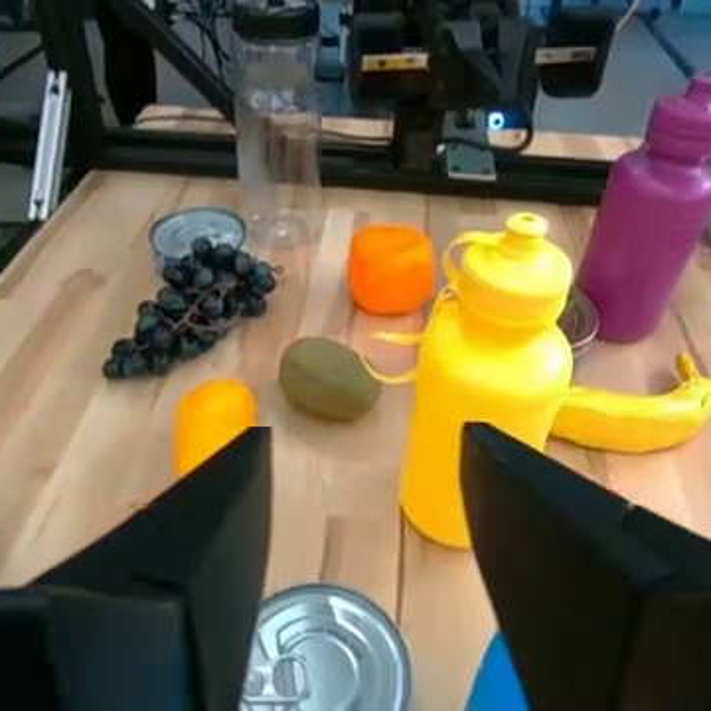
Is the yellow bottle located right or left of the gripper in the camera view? right
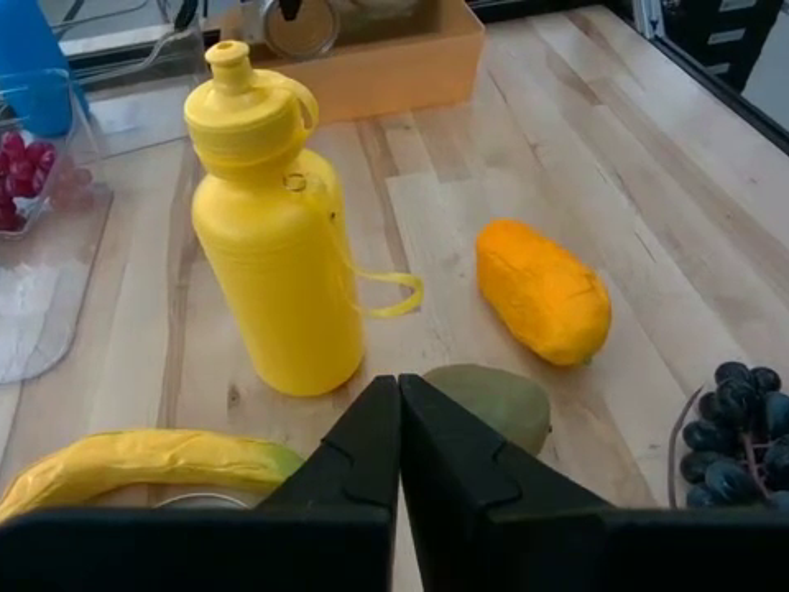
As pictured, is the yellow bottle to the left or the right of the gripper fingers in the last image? left
